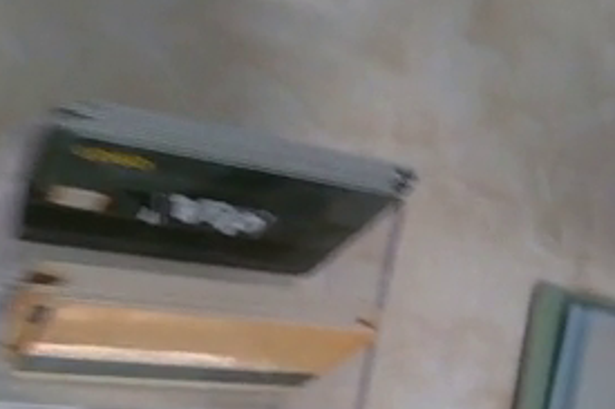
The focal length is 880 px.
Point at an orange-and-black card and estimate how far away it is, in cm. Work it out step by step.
Location: (197, 213)
Opposite edges: (30, 177), (359, 231)
Apparent span = √((359 − 30)² + (231 − 177)²) = 333 px
Actual span ≈ 8.6 cm
Distance from the camera = focal length × actual span / apparent span = 880 × 8.6 / 333 = 22.7 cm
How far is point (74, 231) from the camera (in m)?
0.22
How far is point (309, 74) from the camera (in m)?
0.30
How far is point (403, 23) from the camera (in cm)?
31.5
